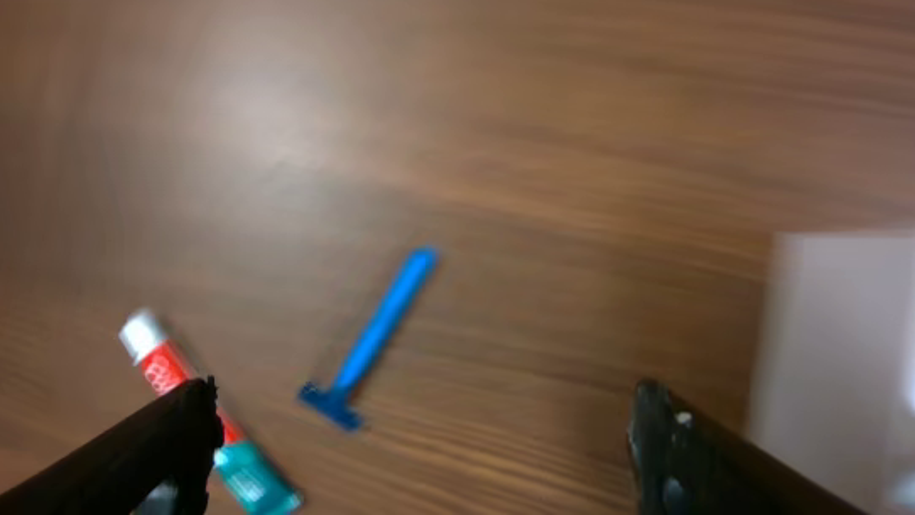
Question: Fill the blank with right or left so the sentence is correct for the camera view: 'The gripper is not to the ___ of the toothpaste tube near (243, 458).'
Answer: left

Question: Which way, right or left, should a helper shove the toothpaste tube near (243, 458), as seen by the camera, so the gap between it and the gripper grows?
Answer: left

